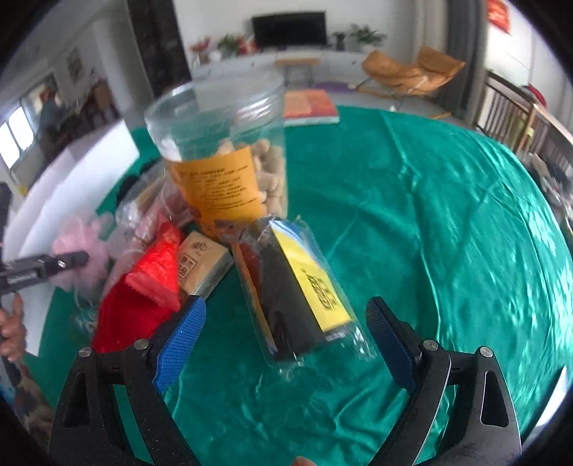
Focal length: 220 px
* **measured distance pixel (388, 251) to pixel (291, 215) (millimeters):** 109
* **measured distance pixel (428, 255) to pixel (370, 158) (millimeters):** 160
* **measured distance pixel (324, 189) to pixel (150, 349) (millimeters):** 240
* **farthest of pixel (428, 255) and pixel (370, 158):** pixel (370, 158)
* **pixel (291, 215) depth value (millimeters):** 242
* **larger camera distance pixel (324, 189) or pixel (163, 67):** pixel (163, 67)
